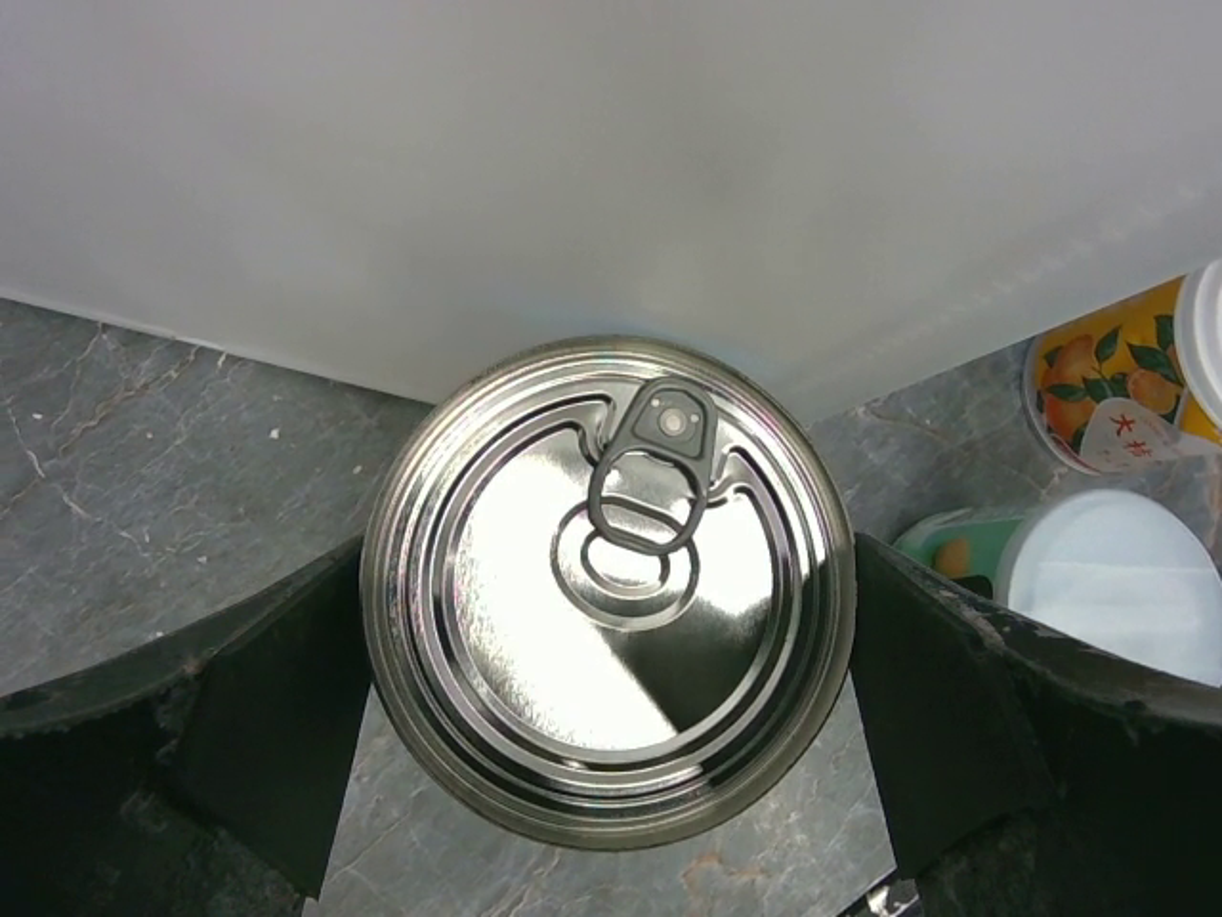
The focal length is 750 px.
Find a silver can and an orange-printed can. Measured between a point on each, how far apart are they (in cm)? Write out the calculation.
Silver can: at (608, 568), depth: about 12.5 cm
Orange-printed can: at (1121, 386), depth: about 23.9 cm
Difference across the image: about 16.9 cm
Depth difference = 23.9 - 12.5 = 11.4 cm
Distance = sqrt(difference across the image^2 + depth difference^2) = sqrt(16.9^2 + 11.4^2) = 20.4 cm
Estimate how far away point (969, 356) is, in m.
0.11
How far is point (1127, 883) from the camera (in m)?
0.06
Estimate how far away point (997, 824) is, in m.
0.08
